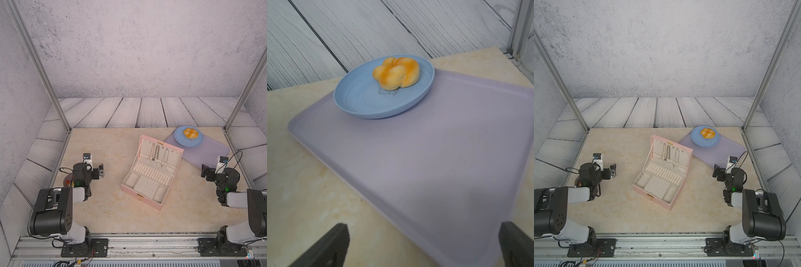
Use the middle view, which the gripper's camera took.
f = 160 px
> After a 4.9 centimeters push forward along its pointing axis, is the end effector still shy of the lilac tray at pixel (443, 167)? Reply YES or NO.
YES
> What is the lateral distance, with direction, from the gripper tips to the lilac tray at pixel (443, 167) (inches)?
Right 0.9 inches
